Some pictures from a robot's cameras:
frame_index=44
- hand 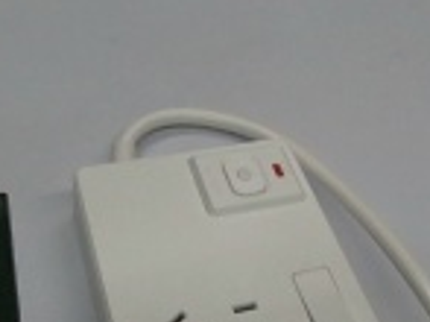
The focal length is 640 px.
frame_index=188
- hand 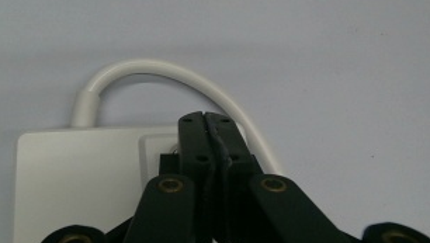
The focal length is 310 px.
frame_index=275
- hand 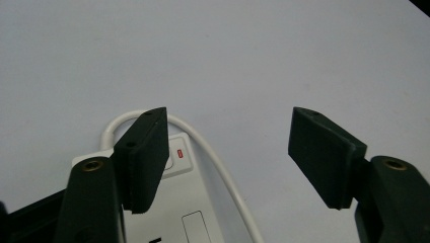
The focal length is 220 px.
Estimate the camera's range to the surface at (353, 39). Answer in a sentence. The estimated depth of the surface at (353, 39) from the camera is 33.7 cm.
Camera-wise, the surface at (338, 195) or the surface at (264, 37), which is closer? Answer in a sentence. Looking at the surface at (338, 195) and the surface at (264, 37), what sits nearer the lens is the surface at (338, 195).
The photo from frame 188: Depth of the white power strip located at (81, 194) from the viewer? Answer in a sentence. The white power strip located at (81, 194) sits 9.7 cm from the camera.
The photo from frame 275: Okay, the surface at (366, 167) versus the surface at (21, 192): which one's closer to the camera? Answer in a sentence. Between the surface at (21, 192) and the surface at (366, 167), the nearer to the camera turns out to be the surface at (366, 167).
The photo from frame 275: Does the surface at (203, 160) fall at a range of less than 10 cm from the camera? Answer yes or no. no
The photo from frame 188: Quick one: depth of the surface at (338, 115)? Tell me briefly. The surface at (338, 115) is at a depth of 17.1 cm.
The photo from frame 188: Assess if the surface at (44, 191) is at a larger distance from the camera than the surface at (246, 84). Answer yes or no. no
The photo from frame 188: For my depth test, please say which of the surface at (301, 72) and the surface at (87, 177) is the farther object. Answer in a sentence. From the camera's viewpoint, the farther of the surface at (301, 72) and the surface at (87, 177) is the surface at (301, 72).
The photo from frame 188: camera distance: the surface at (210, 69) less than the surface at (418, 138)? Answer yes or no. yes
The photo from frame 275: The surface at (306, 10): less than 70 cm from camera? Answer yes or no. yes
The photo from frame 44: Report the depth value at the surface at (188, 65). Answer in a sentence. Seen from the camera, the surface at (188, 65) lies at a depth of 31.3 cm.
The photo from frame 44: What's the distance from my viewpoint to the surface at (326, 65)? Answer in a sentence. Along the camera's viewing axis, the surface at (326, 65) is 32.6 cm out.
